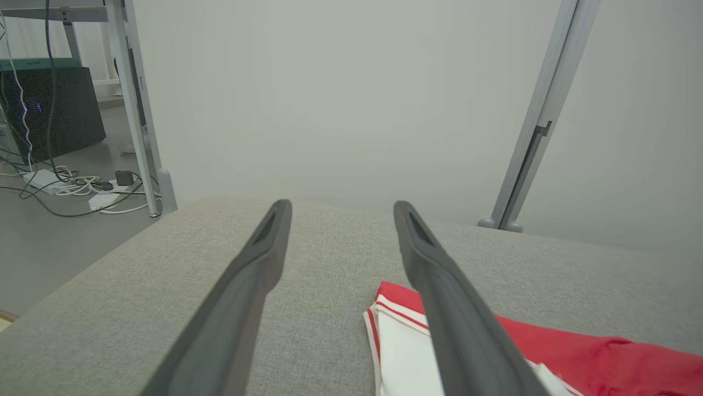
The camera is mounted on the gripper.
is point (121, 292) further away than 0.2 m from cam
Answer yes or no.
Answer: Yes.
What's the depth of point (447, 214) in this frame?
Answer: Roughly 0.741 m.
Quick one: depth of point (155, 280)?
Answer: Roughly 0.278 m.
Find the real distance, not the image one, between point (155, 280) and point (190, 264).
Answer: Roughly 0.036 m.
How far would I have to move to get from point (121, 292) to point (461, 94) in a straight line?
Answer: Roughly 0.682 m.
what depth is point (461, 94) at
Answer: Roughly 0.617 m.
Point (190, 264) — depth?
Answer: Roughly 0.302 m.
